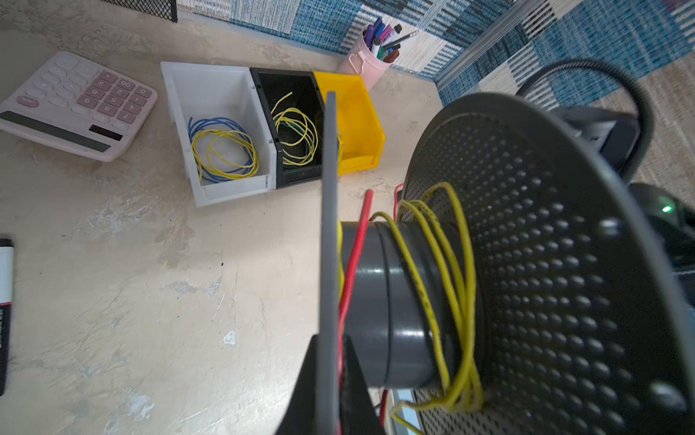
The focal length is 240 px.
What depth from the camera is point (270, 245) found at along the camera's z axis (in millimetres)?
410

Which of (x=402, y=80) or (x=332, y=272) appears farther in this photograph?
(x=402, y=80)

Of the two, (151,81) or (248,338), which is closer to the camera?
(248,338)

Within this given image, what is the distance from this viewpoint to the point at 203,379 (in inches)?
12.62

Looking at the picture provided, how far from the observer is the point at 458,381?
0.347 feet

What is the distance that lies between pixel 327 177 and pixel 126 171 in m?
0.40

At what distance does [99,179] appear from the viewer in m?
0.33

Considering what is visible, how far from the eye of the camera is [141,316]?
0.31 meters

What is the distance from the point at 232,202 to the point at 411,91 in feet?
2.06

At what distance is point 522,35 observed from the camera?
2.181 feet

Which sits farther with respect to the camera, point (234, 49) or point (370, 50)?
point (370, 50)

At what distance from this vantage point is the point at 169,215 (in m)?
0.35

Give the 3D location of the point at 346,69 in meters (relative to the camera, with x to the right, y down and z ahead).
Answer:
(0.029, -0.303, 0.561)

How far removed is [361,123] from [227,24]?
0.33 metres

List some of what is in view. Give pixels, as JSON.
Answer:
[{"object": "gray spool", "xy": [527, 263]}]

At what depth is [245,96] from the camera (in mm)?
398

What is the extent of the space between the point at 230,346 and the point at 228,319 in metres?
0.03

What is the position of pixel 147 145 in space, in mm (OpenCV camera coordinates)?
(-279, -90, 364)
